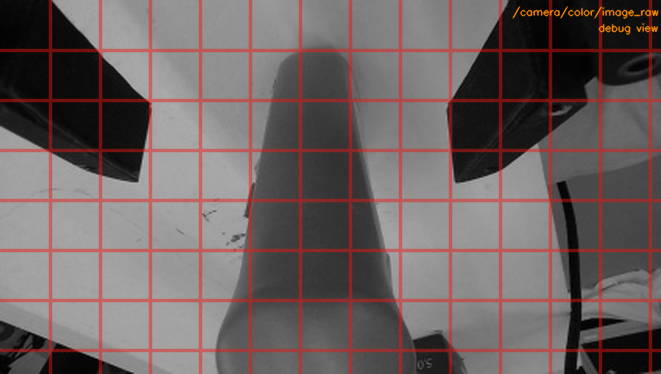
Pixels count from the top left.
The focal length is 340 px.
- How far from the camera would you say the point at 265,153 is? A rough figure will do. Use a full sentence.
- In this image, the depth of the point at 265,153 is roughly 12 centimetres.
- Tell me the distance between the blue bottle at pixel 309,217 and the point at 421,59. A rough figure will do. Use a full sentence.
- The actual distance between the blue bottle at pixel 309,217 and the point at 421,59 is close to 14 centimetres.
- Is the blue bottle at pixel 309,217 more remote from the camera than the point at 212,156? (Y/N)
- N
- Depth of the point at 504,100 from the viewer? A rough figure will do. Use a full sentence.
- The camera's distance to the point at 504,100 comes out to 7 centimetres.
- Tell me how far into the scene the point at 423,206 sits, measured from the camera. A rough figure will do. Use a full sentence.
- The point at 423,206 lies at roughly 27 centimetres from the camera.
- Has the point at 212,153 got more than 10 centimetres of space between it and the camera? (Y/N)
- Y
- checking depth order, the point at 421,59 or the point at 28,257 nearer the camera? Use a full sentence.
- Out of the point at 421,59 and the point at 28,257, closest to the camera is the point at 421,59.
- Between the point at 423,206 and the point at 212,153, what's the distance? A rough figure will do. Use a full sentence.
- The segment joining the point at 423,206 and the point at 212,153 has a length of 16 centimetres.
